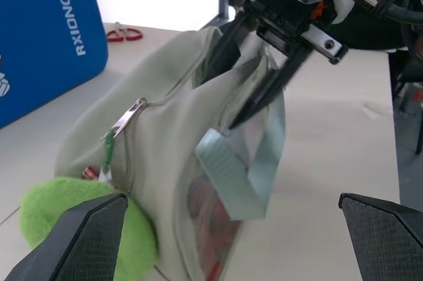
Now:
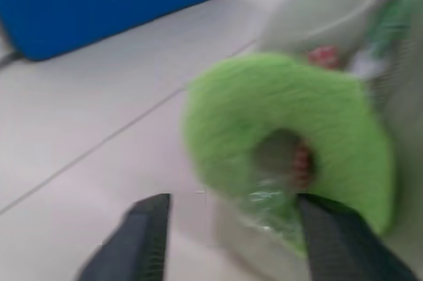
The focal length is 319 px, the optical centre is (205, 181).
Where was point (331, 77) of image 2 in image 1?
[81, 187]
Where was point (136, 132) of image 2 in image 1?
hidden
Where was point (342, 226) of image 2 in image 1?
on the gripper
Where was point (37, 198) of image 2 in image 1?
out of view
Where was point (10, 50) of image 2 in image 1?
out of view
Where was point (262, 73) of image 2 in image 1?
[39, 193]
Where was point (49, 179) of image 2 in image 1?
out of view
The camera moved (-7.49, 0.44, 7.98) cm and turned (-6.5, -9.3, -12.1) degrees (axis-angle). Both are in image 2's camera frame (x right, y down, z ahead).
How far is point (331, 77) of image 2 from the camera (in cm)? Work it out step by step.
Same point in image 1: (81, 187)
Lens distortion: small
With the camera's turn undone = (81, 187) rotated by (6.5, 9.3, 12.1) degrees = (142, 132)
Parallax in x = 142 − 331 = -189 px
Pixels from centre = 142 − 205 = -63 px
Depth = (focal length × move right − pixels from centre × move ahead) / parallax = (319 × (-7.49) − (-63) × 7.98) / (-189) = (-2389.31 − (-502.74)) / (-189) = -1886.57 / (-189) = 10.0 cm
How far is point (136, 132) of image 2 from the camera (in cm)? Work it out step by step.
Same point in image 1: hidden, so can't triangulate
Estimated depth ≈ 28.0 cm
